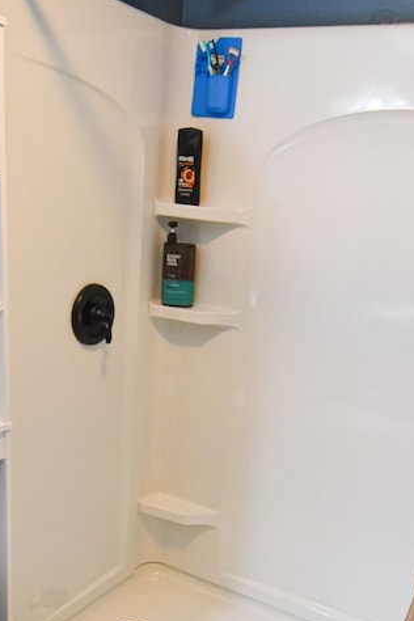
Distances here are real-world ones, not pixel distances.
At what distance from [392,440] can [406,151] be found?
815mm

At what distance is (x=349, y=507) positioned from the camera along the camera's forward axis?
6.53 feet

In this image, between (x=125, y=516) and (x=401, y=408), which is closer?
(x=401, y=408)

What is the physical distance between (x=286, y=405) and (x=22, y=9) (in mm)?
1264

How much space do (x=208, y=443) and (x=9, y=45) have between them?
4.29 ft

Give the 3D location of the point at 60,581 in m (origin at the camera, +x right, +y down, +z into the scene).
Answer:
(-0.46, 0.85, 1.96)

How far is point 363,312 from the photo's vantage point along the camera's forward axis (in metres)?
1.93

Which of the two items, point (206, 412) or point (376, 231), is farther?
point (206, 412)

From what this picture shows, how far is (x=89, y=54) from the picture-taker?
5.94 ft

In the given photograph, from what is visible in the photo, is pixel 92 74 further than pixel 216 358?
No

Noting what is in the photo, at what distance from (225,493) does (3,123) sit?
1370 mm

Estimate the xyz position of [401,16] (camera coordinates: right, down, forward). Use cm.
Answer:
(52, -76, 186)

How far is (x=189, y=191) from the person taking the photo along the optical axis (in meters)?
2.11

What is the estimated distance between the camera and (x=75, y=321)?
1884mm

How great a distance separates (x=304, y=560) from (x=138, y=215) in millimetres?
1237

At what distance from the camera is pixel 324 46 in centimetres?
190

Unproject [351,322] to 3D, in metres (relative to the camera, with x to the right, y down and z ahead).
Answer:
(0.43, 0.04, 1.95)

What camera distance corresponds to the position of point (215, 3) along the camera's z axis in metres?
2.15

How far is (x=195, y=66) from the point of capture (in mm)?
2098

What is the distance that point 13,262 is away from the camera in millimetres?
1676

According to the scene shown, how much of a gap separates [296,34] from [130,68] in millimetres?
470
